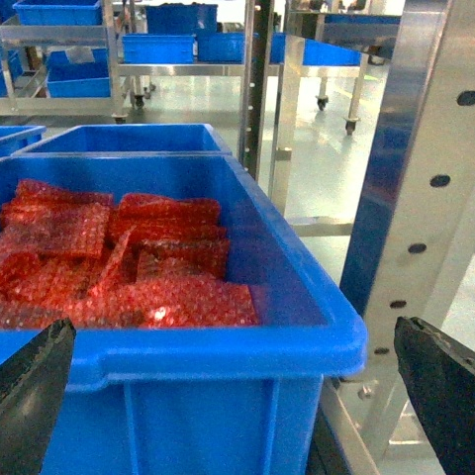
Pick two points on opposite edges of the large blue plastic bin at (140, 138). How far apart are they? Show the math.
Physical size ≈ 34.7 cm
Endpoints: (41, 140), (220, 138)
Apparent size = √((220 - 41)² + (140 - 138)²) = 179 px
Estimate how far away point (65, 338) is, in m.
0.09
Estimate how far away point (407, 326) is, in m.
0.10
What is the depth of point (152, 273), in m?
0.45
